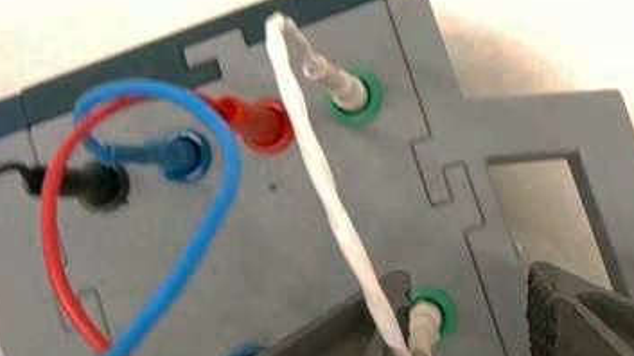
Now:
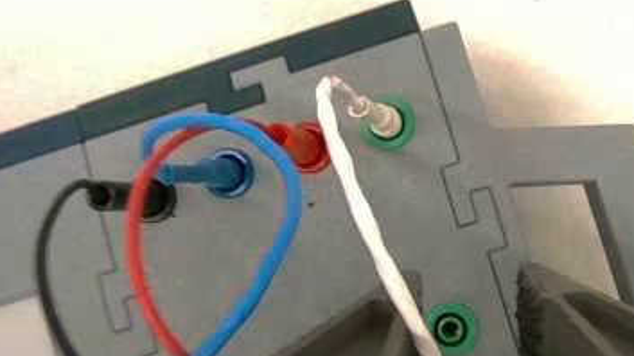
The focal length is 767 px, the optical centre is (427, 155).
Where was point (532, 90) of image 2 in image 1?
[517, 75]
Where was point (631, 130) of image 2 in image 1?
[615, 96]
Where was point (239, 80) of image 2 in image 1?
[193, 56]
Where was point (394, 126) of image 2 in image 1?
[357, 97]
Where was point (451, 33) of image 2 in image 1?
out of view
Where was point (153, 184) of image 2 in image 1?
[98, 167]
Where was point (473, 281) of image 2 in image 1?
[448, 263]
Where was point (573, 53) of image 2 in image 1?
[559, 34]
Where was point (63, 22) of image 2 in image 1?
[27, 14]
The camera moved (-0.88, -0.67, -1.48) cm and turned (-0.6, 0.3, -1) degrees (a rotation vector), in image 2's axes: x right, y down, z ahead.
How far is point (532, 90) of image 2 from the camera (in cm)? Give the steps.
Match in image 1: (517, 75)
Lens distortion: small
Without the rotation = (517, 75) rotated by (0.6, -0.3, 1) degrees = (514, 68)
Parallax in y = 68 - 90 = -22 px
Pixels from centre = 68 - 155 = -87 px
Depth = (focal length × move down - pixels from centre × move ahead) / parallax = (767 × (-0.67) - (-87) × (-1.48)) / (-22) = (-513.89 - 128.76) / (-22) = -642.65 / (-22) = 29.2 cm
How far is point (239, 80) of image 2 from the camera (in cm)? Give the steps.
Match in image 1: (193, 56)
Lens distortion: small
Without the rotation = (193, 56) rotated by (0.6, -0.3, 1) degrees = (190, 44)
Parallax in x = 190 - 239 = -49 px
Pixels from centre = 190 - 427 = -237 px
Depth = (focal length × move right - pixels from centre × move ahead) / parallax = (767 × (-0.88) - (-237) × (-1.48)) / (-49) = (-674.96 - 350.76) / (-49) = -1025.72 / (-49) = 20.9 cm
